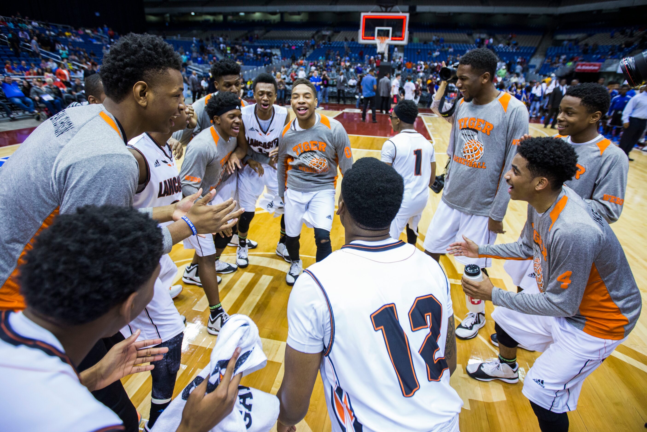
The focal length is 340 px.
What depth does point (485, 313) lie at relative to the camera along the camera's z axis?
11.1ft

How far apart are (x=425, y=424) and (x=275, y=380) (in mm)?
1575

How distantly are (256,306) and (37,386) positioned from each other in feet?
8.93

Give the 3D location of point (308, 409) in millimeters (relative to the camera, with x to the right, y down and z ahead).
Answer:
(-102, 1341, 2371)

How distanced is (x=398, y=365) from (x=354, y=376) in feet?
0.55

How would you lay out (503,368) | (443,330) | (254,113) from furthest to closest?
(254,113) → (503,368) → (443,330)

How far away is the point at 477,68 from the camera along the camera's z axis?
9.25ft

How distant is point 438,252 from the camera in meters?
3.37

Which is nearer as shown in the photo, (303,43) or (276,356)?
(276,356)

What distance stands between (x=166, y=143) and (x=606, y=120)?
14759 millimetres

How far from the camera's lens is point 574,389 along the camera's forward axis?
1.89 metres

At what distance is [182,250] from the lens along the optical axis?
14.6 feet

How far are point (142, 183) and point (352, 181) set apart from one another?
134 cm

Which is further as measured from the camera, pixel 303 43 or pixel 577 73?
pixel 303 43

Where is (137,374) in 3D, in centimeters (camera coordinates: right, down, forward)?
(-142, 121, 262)

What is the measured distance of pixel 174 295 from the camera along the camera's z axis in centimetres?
346

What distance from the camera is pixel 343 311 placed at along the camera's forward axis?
1225 millimetres

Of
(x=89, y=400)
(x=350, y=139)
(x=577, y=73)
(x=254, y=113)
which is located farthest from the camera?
(x=577, y=73)

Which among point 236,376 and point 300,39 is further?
point 300,39

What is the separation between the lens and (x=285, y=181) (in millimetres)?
3795

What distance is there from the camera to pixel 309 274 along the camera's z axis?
129cm

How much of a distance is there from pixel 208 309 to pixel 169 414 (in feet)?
7.42

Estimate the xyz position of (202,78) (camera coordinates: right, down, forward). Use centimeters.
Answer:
(-658, -749, 1864)
